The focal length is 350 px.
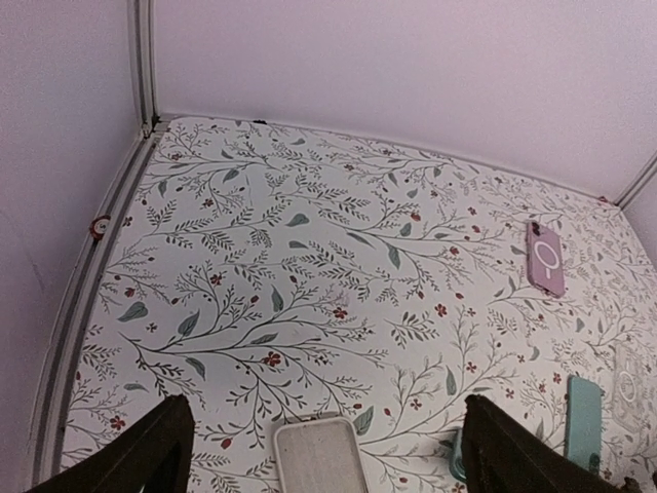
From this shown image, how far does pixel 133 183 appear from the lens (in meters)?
0.436

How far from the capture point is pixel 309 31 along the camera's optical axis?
0.460m

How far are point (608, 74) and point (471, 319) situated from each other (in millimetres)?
580

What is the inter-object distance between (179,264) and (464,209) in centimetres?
43.0

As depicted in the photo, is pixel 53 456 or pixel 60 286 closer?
pixel 53 456

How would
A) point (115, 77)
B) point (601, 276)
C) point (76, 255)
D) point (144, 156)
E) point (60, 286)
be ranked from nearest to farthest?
1. point (60, 286)
2. point (76, 255)
3. point (115, 77)
4. point (144, 156)
5. point (601, 276)

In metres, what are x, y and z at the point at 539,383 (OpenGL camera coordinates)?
(0.272, -0.180, -0.363)

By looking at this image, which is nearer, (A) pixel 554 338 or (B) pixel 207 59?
(A) pixel 554 338

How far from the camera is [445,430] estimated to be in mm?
310

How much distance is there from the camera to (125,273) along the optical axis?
0.341 meters

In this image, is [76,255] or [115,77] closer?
[76,255]

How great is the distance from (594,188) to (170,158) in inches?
38.21

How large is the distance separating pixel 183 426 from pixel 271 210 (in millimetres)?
369

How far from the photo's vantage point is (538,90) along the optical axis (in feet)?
1.746

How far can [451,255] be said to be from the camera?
1.522 feet

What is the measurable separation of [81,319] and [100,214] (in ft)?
0.588

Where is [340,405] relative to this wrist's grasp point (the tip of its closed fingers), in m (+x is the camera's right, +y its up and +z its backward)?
(0.014, -0.104, -0.217)

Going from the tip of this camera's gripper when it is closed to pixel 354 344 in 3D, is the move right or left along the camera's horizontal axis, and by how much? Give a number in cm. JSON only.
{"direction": "right", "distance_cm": 3.0}

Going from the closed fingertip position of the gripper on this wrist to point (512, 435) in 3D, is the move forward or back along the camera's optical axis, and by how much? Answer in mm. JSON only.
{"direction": "back", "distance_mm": 28}

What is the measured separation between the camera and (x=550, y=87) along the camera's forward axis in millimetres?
523

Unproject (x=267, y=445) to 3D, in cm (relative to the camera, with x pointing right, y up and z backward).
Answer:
(-5.1, -18.1, -27.3)

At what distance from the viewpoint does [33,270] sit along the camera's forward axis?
278mm

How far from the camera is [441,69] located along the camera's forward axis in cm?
51.2

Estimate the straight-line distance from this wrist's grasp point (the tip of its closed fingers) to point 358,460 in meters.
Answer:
0.240

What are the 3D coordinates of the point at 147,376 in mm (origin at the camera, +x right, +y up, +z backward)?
(-167, -126, -284)

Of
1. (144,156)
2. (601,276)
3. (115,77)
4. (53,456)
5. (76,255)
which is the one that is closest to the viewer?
(53,456)

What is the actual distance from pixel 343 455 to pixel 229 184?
1.164 ft
